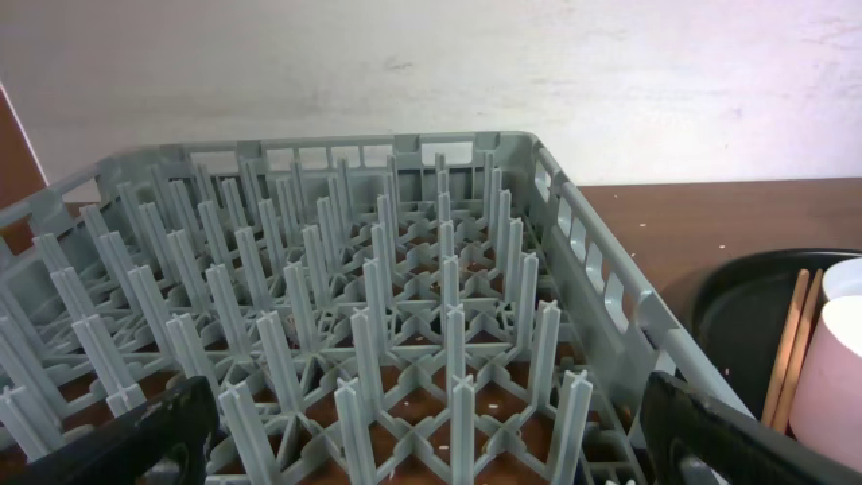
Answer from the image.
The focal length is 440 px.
(1) To move the cup at <827, 399> toward the middle of the image, do I slide it left or right?
Solution: left
(2) Turning the image 90 degrees counterclockwise, in which half would the cup at <827, 399> land, top or bottom?
Solution: top
